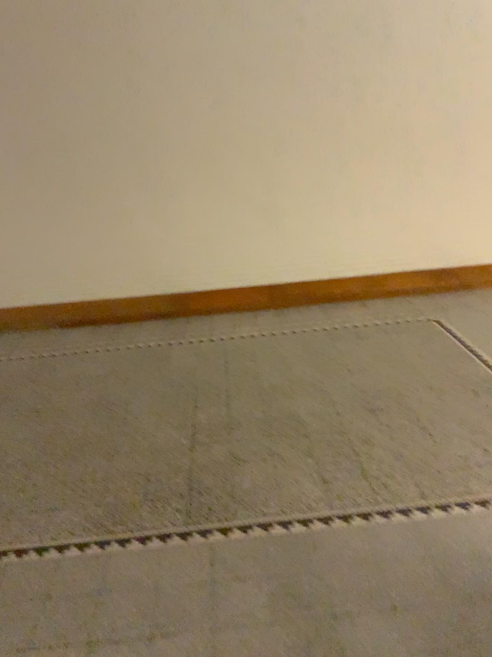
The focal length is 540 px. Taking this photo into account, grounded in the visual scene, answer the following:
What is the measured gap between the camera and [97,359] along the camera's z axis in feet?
13.4

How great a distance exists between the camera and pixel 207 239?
4566mm

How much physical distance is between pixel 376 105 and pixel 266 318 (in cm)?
191

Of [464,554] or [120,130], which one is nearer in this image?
[464,554]

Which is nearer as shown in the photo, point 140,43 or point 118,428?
point 118,428

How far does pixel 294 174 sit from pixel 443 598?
11.0 feet

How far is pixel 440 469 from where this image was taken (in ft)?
8.19

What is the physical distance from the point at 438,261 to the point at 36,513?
374 centimetres

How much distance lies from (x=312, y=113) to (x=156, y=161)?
1.29m

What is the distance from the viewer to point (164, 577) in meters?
2.01

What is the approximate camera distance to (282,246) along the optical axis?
15.1 ft

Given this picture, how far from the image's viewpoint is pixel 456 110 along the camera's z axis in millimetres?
4297

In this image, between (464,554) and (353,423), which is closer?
(464,554)

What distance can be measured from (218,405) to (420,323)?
190 cm

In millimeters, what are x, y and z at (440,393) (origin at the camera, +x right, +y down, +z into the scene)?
(1148, 418, 3188)

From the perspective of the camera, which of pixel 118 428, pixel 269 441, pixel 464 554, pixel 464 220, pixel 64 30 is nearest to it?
pixel 464 554

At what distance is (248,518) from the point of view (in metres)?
2.28

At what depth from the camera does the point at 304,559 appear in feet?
6.68

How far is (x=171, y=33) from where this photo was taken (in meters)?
4.03

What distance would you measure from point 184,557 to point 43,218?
3.24 metres

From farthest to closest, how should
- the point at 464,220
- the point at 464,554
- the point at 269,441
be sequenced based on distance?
the point at 464,220, the point at 269,441, the point at 464,554

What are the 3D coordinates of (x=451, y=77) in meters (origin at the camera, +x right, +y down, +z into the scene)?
(1.60, -1.89, 4.21)

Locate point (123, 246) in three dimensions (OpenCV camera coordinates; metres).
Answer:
(-1.02, -0.63, 4.55)
